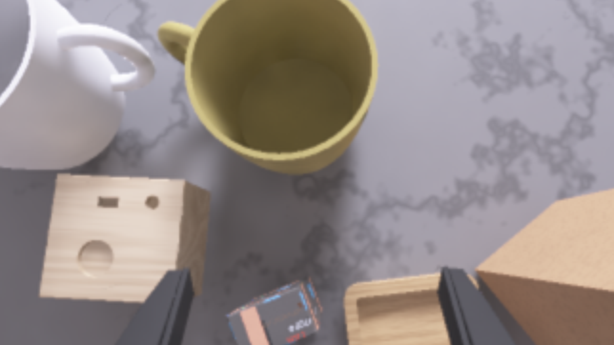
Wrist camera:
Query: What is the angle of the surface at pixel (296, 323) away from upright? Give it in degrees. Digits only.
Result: 90
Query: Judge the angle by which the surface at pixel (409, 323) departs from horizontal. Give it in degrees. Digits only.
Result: 0
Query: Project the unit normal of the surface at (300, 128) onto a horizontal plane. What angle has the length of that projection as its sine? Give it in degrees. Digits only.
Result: 0
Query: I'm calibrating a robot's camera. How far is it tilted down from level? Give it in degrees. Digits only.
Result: 81
